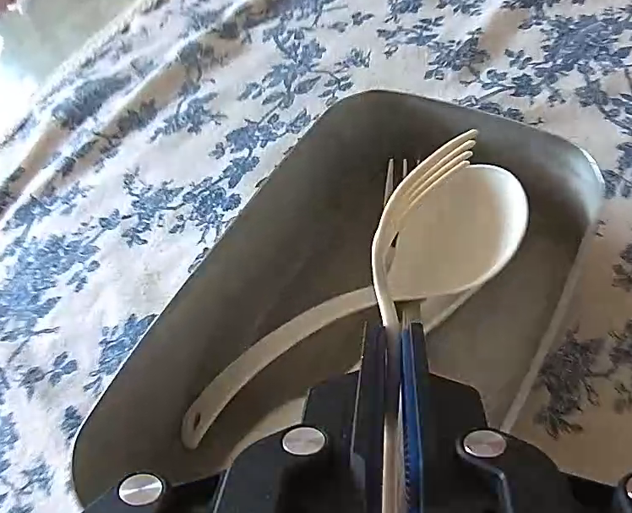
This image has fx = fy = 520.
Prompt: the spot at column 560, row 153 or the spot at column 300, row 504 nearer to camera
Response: The spot at column 300, row 504

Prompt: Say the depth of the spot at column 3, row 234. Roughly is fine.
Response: 320 millimetres

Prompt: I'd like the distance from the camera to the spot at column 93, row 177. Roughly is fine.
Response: 326 millimetres

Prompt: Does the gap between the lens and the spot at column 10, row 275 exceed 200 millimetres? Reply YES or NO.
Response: YES

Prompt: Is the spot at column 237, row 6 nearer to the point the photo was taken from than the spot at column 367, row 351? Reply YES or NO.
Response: NO

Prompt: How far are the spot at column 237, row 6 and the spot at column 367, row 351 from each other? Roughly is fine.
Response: 383 millimetres

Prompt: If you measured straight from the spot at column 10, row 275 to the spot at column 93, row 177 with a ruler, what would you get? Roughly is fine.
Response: 86 millimetres

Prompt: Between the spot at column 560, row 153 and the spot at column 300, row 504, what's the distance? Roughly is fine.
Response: 167 millimetres

